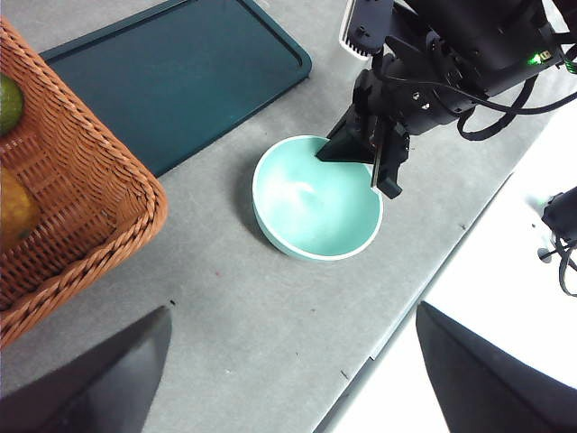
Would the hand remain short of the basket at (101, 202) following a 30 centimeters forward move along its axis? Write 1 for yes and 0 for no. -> 0
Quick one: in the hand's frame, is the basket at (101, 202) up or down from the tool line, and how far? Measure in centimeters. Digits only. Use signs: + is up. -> -3.7
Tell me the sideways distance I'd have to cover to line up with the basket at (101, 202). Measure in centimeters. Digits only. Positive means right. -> -16.1
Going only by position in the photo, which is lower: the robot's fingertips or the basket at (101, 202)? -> the robot's fingertips
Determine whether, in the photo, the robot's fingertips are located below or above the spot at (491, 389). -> above
